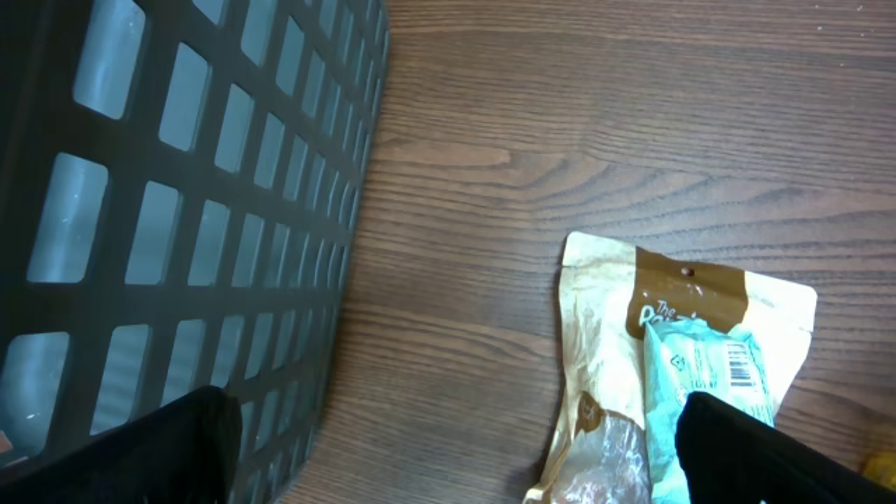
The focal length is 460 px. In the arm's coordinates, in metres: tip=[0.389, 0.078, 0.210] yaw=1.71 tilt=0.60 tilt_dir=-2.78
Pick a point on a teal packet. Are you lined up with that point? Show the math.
Teal packet: at (702, 359)
Spot straight below the gripper: (492, 343)
Gap right in the picture ≈ 0.116 m
Gap up in the picture ≈ -0.003 m
Picture right, in the arm's axes = (cos(yaw), sin(yaw)) = (cos(1.71), sin(1.71)) = (-0.139, 0.990)
Picture up, in the arm's axes = (-sin(yaw), cos(yaw)) = (-0.990, -0.139)
Move = gap right × picture right + gap up × picture up = 0.116 × (-0.139, 0.990) + (-0.003) × (-0.990, -0.139) = (-0.013, 0.115) m
New position = tip + move = (0.389, 0.078) + (-0.013, 0.115) = (0.376, 0.193) m
Distance to move = √((-0.013)² + 0.115²) = 0.116 m
Lined up (within 0.02 m)? 0.116 ≥ 0.02, so no
